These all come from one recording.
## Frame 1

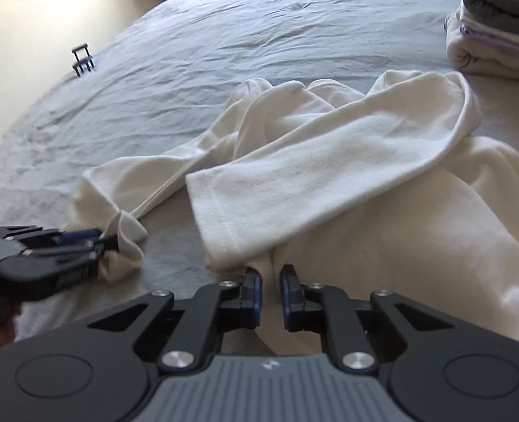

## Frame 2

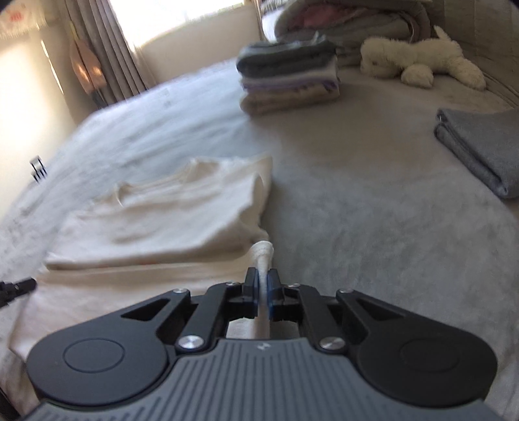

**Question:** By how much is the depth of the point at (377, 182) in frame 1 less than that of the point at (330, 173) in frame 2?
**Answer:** 0.123 m

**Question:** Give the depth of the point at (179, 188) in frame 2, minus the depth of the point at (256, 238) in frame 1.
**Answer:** 0.162 m

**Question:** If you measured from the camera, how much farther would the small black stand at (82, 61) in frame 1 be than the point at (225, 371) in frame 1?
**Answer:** approximately 0.884 m

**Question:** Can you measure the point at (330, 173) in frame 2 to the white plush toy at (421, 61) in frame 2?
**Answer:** approximately 0.429 m

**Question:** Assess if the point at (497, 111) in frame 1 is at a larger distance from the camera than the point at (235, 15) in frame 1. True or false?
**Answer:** false

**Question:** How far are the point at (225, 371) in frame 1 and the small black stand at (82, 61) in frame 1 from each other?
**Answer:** approximately 1.264 m

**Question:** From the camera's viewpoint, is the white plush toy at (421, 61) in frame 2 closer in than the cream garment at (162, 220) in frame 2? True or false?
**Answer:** false

